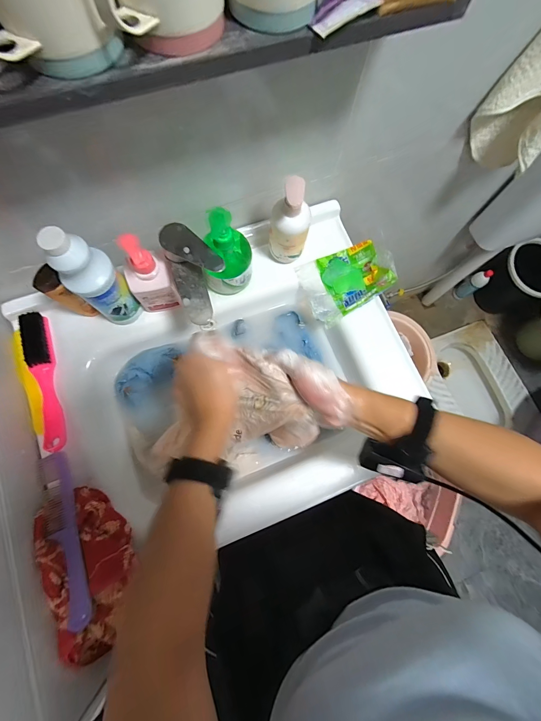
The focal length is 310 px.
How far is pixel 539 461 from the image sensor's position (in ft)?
0.899

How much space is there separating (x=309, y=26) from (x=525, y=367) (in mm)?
1617

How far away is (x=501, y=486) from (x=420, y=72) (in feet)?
2.469

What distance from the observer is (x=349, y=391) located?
32.2 centimetres

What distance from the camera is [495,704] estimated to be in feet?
0.528

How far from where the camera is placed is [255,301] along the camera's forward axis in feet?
1.950

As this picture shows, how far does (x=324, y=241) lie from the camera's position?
0.598m

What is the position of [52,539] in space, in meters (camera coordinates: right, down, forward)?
(-0.285, 0.234, 0.407)

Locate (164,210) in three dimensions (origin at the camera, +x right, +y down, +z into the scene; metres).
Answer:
(-0.175, -0.249, 0.516)

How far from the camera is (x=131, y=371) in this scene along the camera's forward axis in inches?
21.76

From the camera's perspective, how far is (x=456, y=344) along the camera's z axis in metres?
1.463

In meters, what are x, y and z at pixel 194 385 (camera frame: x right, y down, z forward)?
(-0.086, 0.029, 0.354)

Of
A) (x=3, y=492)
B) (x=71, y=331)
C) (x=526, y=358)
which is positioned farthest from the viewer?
(x=526, y=358)

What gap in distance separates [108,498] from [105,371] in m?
0.199

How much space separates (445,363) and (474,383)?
0.155 m

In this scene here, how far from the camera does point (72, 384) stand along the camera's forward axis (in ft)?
1.643

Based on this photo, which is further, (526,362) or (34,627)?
(526,362)

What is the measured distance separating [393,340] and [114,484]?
1.673ft

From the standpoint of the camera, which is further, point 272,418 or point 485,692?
point 272,418

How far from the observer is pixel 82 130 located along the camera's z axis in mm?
417

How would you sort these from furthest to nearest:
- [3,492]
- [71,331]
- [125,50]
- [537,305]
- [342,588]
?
[537,305] → [71,331] → [3,492] → [342,588] → [125,50]

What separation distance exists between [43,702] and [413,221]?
135.2 cm
